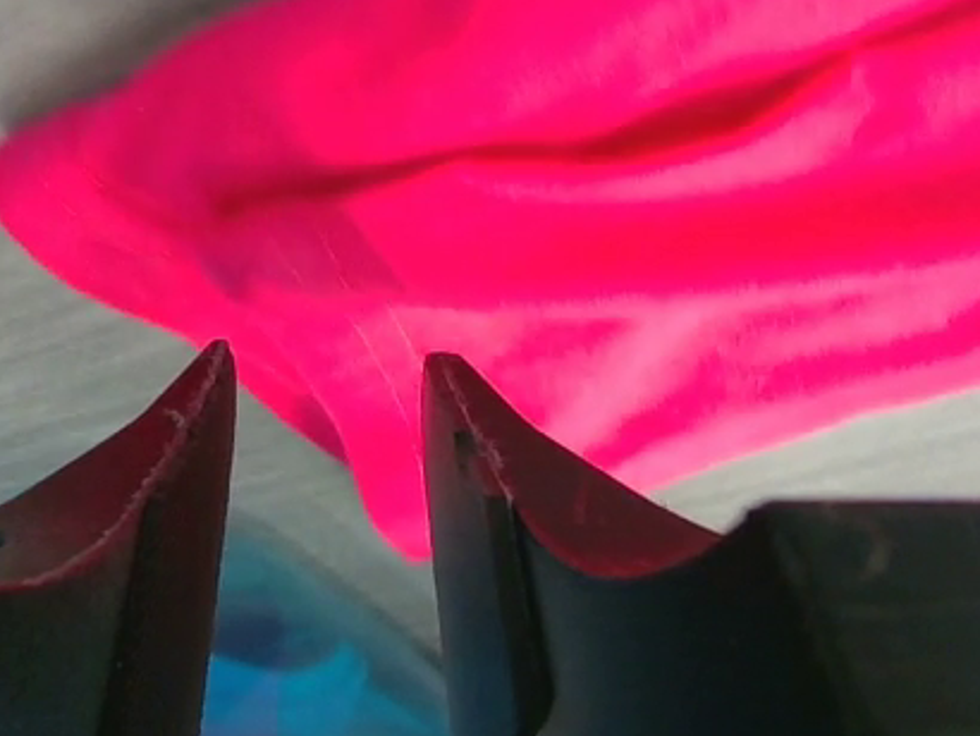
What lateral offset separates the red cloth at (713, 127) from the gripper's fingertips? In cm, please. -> 5.8 cm to the right.
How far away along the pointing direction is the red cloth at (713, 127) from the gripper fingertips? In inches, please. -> 0.9 in.
